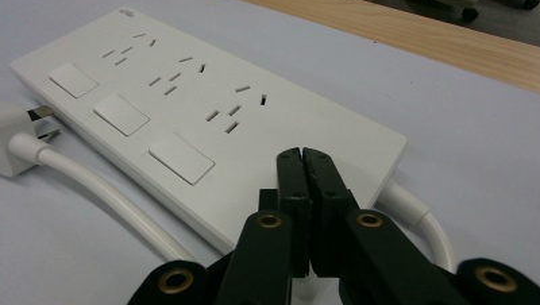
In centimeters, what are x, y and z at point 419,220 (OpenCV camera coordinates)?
(6.3, 2.9, 12.3)

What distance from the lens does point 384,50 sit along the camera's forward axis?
0.209 meters

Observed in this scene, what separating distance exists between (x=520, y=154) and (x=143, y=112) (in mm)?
196

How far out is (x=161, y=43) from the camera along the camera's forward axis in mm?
178

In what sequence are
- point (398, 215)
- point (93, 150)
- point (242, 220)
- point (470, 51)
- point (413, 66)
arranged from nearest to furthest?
point (242, 220) → point (398, 215) → point (93, 150) → point (413, 66) → point (470, 51)

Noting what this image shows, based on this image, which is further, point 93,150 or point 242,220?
point 93,150

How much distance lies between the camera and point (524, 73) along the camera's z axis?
22.1 centimetres

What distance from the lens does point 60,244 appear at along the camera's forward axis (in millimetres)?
131

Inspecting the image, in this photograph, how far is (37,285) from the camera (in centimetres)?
12.1

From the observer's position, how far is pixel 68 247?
0.131m

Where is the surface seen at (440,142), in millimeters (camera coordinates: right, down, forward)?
(94, -6, 159)

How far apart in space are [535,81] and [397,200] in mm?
184

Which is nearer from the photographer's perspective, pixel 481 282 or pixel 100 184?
pixel 481 282

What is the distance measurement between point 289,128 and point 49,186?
0.414ft

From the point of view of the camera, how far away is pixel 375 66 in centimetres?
19.8

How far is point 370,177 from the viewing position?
118 millimetres

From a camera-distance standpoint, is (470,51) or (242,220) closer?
(242,220)

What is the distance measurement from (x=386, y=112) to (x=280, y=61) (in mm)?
80

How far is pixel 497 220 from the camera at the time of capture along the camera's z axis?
13.2cm

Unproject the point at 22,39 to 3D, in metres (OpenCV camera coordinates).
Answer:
(-0.194, -0.088, 0.232)

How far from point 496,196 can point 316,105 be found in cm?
9.7

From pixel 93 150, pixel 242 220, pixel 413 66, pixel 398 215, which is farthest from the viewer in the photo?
pixel 413 66

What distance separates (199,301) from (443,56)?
263mm
